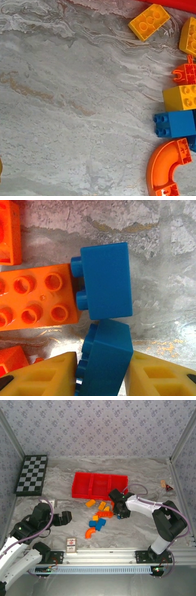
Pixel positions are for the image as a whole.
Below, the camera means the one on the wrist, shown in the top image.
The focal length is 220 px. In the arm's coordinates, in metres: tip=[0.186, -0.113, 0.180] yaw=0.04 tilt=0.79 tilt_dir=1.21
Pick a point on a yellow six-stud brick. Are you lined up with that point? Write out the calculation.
Yellow six-stud brick: at (149, 22)
Going straight down, the gripper lands at: (55, 148)
Gap right in the picture: about 0.120 m
Gap up in the picture: about 0.170 m
Picture right, in the arm's axes = (cos(yaw), sin(yaw)) = (cos(0.04), sin(0.04)) = (0.999, 0.040)
Picture up, in the arm's axes = (-sin(yaw), cos(yaw)) = (-0.040, 0.999)
Move = gap right * picture right + gap up * picture up = 0.120 * (0.999, 0.040) + 0.170 * (-0.040, 0.999) = (0.113, 0.175) m
Goal = tip + move = (0.186, -0.113) + (0.113, 0.175) = (0.299, 0.062) m
Distance to move = sqrt(0.113^2 + 0.175^2) = 0.208 m
Lined up (within 0.02 m)? 0.208 >= 0.02, so no
